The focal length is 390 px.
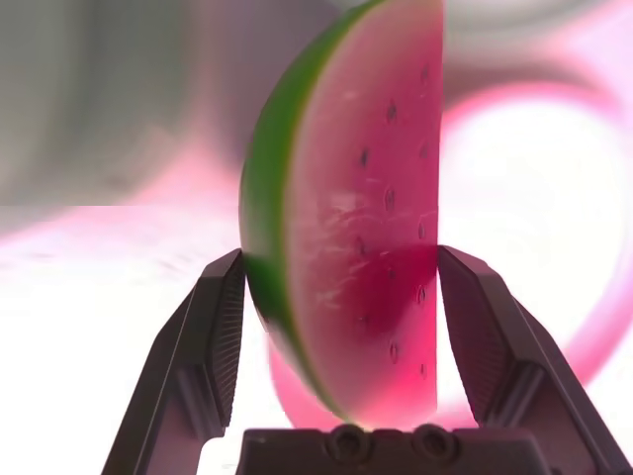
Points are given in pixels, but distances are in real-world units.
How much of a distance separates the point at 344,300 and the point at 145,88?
0.099 meters

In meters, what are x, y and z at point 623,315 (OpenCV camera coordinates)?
(0.165, 0.041, 0.203)

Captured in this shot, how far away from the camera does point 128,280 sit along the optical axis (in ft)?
0.524

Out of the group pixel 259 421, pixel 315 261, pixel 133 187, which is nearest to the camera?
pixel 315 261

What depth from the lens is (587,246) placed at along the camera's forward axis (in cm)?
19.3

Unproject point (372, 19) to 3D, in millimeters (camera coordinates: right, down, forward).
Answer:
(15, -55, 97)

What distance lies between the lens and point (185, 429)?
0.270ft

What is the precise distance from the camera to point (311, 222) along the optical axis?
94 mm

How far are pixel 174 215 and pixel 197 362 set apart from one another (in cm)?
8.3

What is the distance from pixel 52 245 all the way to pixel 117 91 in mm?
65

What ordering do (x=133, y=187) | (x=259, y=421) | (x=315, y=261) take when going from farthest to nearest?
(x=259, y=421) → (x=133, y=187) → (x=315, y=261)

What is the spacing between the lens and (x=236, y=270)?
0.393ft

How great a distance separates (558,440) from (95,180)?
0.511 ft

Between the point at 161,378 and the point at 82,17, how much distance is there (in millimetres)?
114

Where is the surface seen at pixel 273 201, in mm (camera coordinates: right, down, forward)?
(-9, -9, 94)

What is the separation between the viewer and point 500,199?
17.2cm

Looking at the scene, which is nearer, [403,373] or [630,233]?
[403,373]

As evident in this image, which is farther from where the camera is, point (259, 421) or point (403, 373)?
point (259, 421)

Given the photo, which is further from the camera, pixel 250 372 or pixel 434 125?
pixel 250 372

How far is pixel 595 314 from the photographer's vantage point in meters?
0.207

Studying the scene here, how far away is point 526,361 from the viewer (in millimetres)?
82

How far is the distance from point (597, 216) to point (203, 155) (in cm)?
18.5

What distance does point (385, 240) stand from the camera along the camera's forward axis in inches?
4.31
